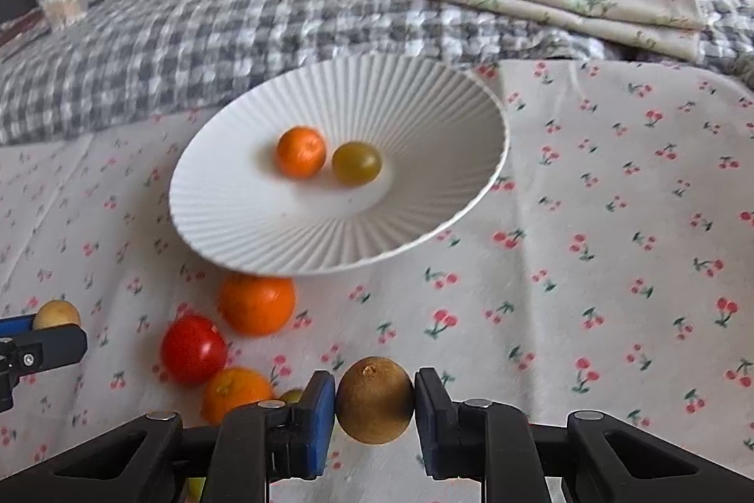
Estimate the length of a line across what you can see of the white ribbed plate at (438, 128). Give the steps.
Actual size ≈ 21.2 cm
Edge pixels: (170, 209), (504, 119)
Size in pixels = √((504 − 170)² + (209 − 119)²) = 346 px
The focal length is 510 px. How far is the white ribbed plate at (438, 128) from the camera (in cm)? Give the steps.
Distance = focal length × actual size / size in pixels = 510 × 21.2 / 346 = 31.2 cm
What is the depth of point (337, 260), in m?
0.248
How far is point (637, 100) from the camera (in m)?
0.327
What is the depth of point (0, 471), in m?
0.236
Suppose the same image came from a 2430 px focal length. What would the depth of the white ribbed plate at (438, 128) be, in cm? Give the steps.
Distance = focal length × actual size / size in pixels = 2430 × 21.2 / 346 = 148.9 cm
